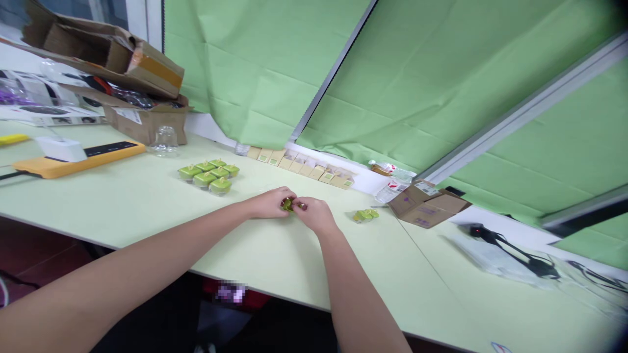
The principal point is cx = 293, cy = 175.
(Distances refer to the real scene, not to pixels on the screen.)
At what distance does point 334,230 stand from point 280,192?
0.160 meters

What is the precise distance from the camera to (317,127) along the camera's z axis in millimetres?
743

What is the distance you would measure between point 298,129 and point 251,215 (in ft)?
1.865

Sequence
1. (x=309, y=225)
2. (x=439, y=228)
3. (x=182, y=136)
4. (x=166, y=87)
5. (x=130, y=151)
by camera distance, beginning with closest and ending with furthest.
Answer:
1. (x=309, y=225)
2. (x=130, y=151)
3. (x=166, y=87)
4. (x=182, y=136)
5. (x=439, y=228)

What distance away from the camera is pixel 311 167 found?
713 millimetres

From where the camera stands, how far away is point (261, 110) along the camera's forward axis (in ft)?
1.953

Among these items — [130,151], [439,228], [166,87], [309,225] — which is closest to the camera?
[309,225]

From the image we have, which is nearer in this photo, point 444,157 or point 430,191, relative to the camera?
point 430,191

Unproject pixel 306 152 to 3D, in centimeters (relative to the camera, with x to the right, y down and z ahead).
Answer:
(6.2, -14.2, 72.5)

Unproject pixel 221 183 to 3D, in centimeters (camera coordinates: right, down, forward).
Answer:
(-18.5, 2.8, 39.7)

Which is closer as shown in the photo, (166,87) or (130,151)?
(130,151)

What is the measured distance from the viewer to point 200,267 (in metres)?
0.251

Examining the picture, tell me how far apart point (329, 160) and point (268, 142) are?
30.8cm

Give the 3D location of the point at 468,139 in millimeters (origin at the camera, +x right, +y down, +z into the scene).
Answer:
(772, -208, 683)

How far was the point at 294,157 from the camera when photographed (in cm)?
71.5

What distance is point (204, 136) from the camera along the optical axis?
0.730 m

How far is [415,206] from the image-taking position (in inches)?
24.27

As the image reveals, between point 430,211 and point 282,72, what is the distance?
888 millimetres

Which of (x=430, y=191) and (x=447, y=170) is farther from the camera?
(x=447, y=170)

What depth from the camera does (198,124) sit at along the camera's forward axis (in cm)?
70.6

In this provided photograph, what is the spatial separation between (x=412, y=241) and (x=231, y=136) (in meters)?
0.856

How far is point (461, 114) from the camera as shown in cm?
61.9

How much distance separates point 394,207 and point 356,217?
0.301 meters
